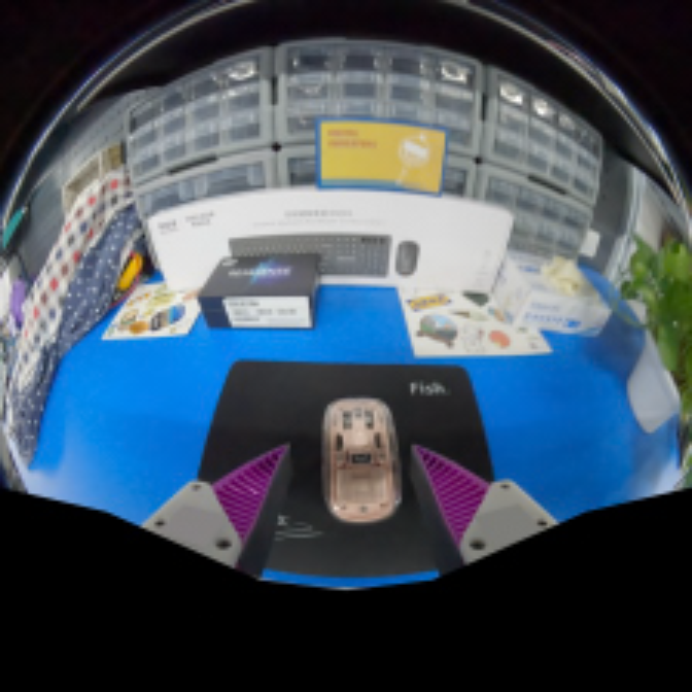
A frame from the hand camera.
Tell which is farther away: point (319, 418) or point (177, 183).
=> point (177, 183)
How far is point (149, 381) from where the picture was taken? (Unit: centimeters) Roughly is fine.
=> 27
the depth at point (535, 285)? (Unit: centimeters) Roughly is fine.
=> 30
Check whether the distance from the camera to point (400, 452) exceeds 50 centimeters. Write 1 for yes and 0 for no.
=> 0
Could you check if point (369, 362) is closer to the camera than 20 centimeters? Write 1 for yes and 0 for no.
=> 0
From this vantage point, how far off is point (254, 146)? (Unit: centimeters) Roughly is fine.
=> 29
